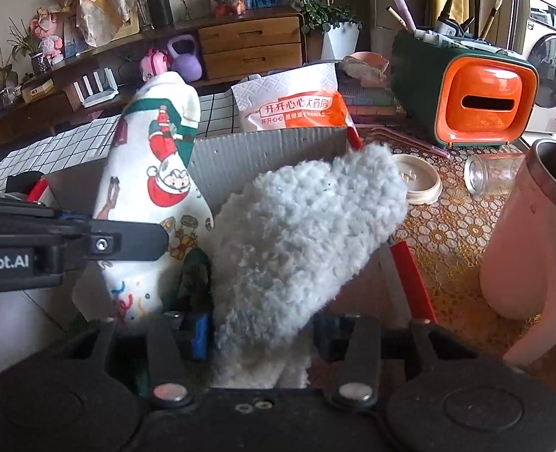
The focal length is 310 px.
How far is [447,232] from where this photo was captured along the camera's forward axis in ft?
0.948

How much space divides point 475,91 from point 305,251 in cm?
35.3

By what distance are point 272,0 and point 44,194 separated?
1.789 m

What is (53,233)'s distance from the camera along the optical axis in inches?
3.60

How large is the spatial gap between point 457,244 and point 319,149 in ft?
0.561

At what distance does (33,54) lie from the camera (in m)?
1.299

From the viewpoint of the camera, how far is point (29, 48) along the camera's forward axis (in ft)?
4.272

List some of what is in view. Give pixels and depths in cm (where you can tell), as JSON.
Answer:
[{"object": "white lid", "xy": [419, 181], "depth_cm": 33.6}, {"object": "pink steel-lined mug", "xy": [545, 232]}, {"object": "fluffy white sock", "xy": [301, 236], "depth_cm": 11.8}, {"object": "orange-and-white tissue pack", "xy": [292, 106], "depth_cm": 32.9}, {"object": "glass jar", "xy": [490, 173]}, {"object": "green-orange organizer", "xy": [465, 97], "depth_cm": 32.1}]

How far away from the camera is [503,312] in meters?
0.210

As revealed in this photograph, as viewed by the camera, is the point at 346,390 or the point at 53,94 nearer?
the point at 346,390

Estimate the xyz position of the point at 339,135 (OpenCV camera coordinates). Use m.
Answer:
(0.047, -0.069, 0.229)

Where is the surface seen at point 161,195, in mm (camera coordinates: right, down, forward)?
(-58, -15, 148)

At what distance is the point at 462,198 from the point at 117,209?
347mm

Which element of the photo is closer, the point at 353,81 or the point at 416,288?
the point at 416,288

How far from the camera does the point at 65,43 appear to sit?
4.666 ft

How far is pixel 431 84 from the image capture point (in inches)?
12.60

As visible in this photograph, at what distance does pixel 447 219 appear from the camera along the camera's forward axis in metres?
0.301

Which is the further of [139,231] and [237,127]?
[237,127]
